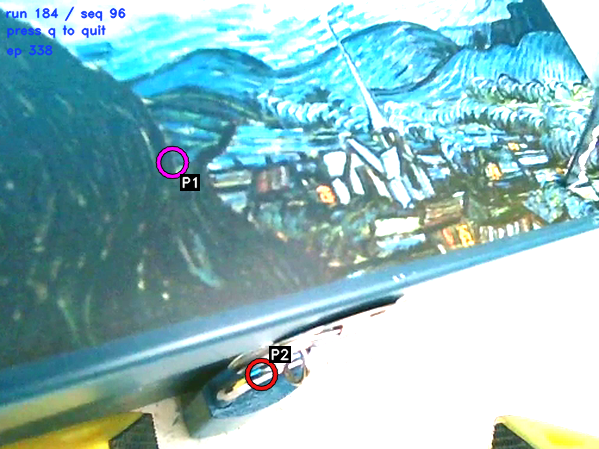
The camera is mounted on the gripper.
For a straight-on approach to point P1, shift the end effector 0.7 in left and 2.3 in up.
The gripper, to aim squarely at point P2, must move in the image up.
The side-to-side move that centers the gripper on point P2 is 0.4 in left.
